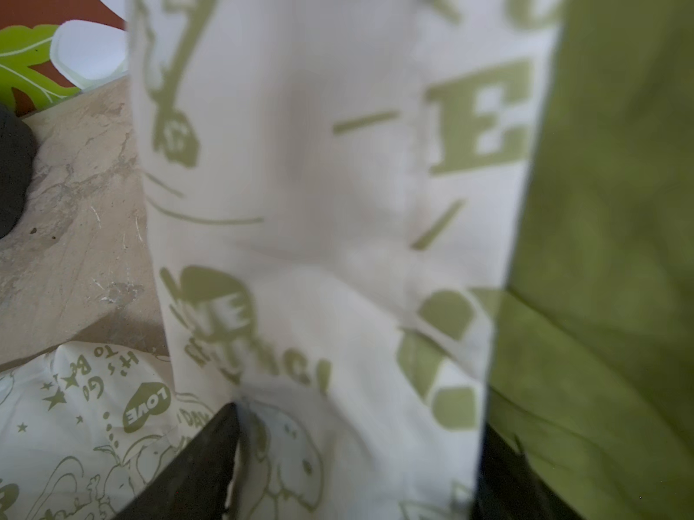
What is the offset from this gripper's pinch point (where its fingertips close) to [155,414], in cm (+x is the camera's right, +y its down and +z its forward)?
(-11.4, 3.7, 7.8)

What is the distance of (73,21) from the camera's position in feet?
1.000

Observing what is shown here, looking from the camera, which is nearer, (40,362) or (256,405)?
(256,405)

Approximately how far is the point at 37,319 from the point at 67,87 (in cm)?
27.6

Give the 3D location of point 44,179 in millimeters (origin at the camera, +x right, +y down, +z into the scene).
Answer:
(-306, -76, 291)

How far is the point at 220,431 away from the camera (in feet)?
0.270

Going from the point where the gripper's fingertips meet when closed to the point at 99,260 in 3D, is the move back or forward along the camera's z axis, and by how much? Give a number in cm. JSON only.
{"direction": "forward", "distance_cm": 15.8}

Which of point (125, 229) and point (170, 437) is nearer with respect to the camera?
point (170, 437)

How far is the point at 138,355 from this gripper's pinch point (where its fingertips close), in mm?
174

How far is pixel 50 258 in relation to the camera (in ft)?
0.856

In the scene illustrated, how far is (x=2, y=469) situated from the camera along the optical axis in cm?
19.6

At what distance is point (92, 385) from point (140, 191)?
16.5 centimetres

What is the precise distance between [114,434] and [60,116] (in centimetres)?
33.6

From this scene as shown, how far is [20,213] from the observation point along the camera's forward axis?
0.903ft

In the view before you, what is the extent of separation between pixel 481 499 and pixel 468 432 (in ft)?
0.082

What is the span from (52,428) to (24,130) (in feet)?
0.919

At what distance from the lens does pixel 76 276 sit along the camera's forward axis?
0.826 feet

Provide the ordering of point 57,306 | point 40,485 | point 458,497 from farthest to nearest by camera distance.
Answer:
point 57,306, point 40,485, point 458,497

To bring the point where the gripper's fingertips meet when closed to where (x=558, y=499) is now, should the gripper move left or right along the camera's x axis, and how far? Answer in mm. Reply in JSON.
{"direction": "right", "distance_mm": 44}

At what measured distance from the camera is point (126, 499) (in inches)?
7.24

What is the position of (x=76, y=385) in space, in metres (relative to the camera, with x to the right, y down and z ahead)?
(-0.175, 0.076, 0.188)

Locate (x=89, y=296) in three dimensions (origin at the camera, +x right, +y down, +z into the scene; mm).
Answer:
(-218, 28, 245)

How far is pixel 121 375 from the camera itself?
188 mm

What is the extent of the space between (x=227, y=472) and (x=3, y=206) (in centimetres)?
34.2

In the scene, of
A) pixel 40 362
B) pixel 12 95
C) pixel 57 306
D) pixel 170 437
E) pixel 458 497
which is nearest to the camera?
pixel 458 497

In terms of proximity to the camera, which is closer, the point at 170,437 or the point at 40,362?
the point at 170,437

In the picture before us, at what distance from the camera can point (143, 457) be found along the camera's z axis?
16.3 centimetres
